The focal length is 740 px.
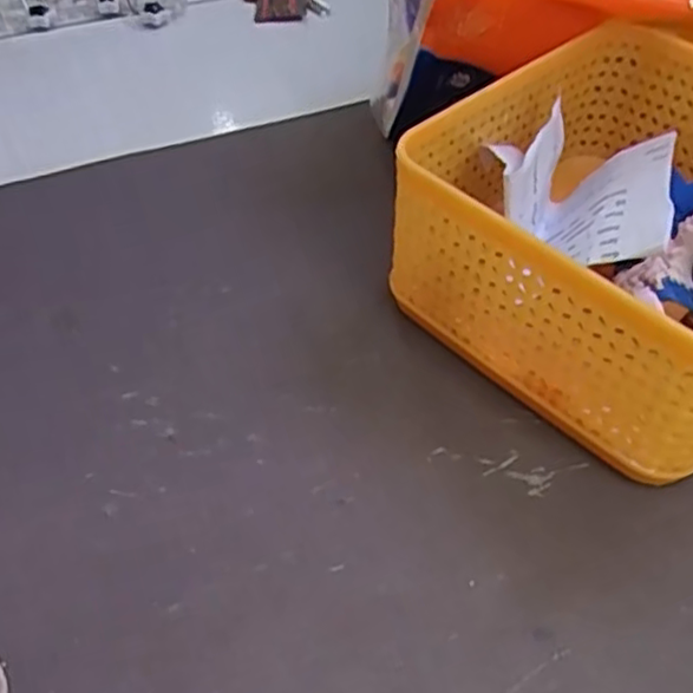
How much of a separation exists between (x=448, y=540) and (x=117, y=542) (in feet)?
0.324

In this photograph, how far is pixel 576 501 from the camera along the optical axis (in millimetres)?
229

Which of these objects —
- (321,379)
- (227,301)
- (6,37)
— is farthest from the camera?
(6,37)

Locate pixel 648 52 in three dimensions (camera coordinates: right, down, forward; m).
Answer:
(0.115, -0.111, 0.296)

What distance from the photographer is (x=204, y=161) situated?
1.151 feet

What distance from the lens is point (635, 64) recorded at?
30.2 centimetres

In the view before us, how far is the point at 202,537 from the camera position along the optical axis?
21.6 centimetres

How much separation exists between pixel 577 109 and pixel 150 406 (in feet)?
0.689

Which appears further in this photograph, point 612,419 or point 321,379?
point 321,379

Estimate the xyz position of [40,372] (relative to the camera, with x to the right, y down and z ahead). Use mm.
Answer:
(-110, 10, 266)

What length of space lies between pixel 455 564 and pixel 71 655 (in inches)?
4.34

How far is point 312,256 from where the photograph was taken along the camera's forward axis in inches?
12.01

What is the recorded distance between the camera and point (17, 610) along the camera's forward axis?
0.199 meters

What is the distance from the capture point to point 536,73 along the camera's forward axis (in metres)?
0.278

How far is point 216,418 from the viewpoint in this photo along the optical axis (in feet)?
0.821

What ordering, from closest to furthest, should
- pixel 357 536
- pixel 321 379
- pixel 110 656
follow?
pixel 110 656 < pixel 357 536 < pixel 321 379

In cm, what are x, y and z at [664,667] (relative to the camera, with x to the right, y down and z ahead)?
(8.6, 8.7, 19.3)

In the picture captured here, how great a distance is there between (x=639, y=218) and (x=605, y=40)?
9.1 centimetres

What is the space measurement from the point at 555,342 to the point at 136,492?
13.7 cm

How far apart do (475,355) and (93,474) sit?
0.438 feet

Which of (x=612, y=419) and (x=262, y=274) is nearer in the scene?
(x=612, y=419)

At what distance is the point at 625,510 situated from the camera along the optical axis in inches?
8.96

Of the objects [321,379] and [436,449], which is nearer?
[436,449]
